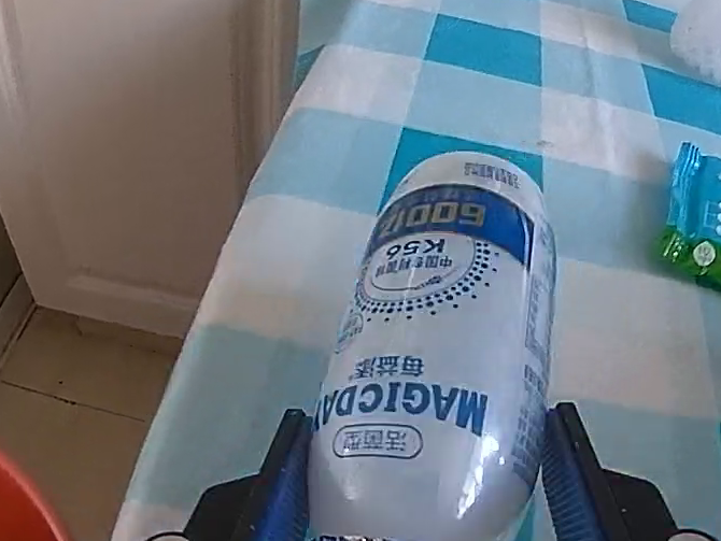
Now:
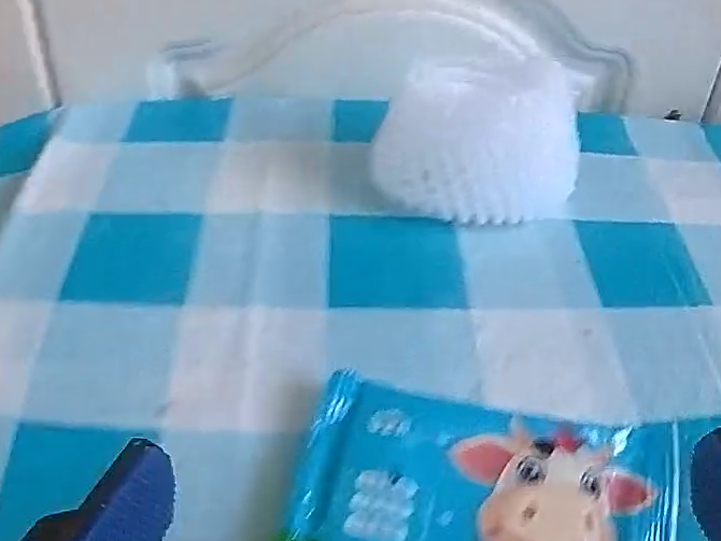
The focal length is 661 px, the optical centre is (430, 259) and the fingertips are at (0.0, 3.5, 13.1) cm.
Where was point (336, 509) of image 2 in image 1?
[705, 222]
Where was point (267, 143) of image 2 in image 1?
[579, 9]
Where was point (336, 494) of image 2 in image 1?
[702, 215]
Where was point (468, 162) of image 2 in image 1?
out of view
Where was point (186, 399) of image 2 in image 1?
[560, 142]
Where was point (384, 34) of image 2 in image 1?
out of view
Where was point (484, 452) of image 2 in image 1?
out of view
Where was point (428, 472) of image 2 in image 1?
out of view
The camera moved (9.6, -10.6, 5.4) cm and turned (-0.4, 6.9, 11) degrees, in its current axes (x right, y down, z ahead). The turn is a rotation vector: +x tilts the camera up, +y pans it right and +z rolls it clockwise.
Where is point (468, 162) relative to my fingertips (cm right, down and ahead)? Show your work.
Match in image 1: out of view, so can't triangulate
Estimated depth ≈ 26.6 cm
Right of the camera = (x - centre x) * depth / focal length = (468 - 430) * 26.6 / 661 = 1.5 cm
Down from the camera = (y - centre y) * depth / focal length = (162 - 259) * 26.6 / 661 = -3.9 cm
Offset = (right, down, depth) - fingertips = (1.5, -3.9, 26.6) - (0.0, 3.5, 13.1) = (1.5, -7.4, 13.5) cm
Would the fingertips close on that exact spot? no
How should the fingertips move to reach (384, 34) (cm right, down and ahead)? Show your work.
Match in image 1: out of view, so can't triangulate
Estimated depth ≈ 34.3 cm
Right of the camera ≈ -2.5 cm
Down from the camera ≈ -12.1 cm
Offset = (right, down, depth) - fingertips = (-2.5, -12.1, 34.3) - (0.0, 3.5, 13.1) = (-2.5, -15.6, 21.2) cm
Would the fingertips close on that exact spot? no
